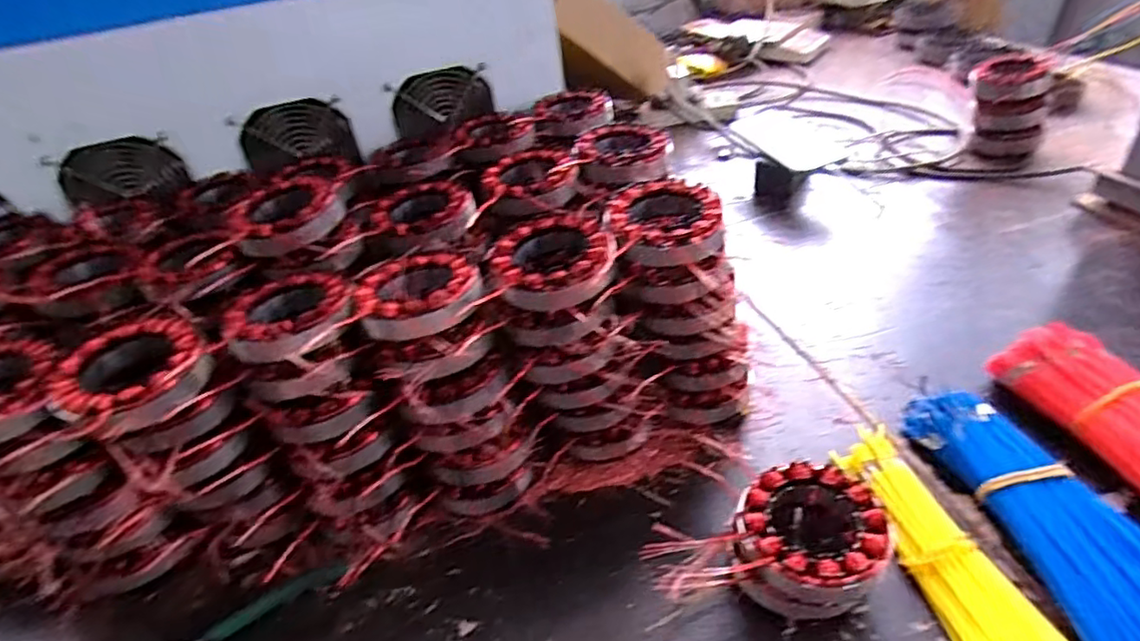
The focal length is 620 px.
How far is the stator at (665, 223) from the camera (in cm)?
45.8
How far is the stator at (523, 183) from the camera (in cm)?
56.1
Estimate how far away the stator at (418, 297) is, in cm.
44.2
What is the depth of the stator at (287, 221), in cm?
50.9
